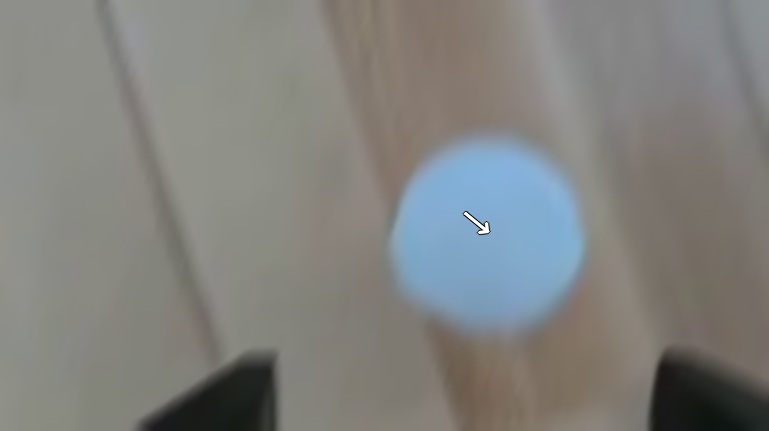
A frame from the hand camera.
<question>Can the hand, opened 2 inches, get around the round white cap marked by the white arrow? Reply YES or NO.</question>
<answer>YES.</answer>
